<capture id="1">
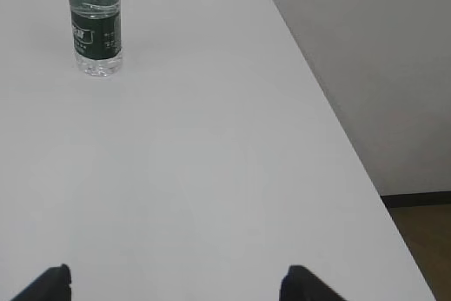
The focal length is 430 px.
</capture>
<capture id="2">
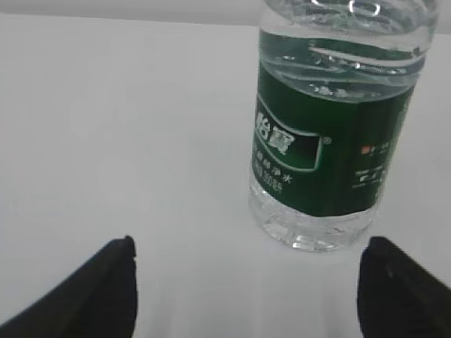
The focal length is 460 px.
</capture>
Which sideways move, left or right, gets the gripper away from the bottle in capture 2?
left
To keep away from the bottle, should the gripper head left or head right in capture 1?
right
